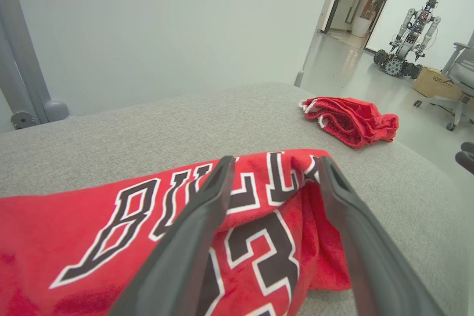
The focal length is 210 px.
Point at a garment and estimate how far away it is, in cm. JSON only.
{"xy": [348, 116], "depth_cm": 34.7}
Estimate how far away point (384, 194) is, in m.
0.312
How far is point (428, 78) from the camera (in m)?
3.092
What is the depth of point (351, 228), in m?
0.070
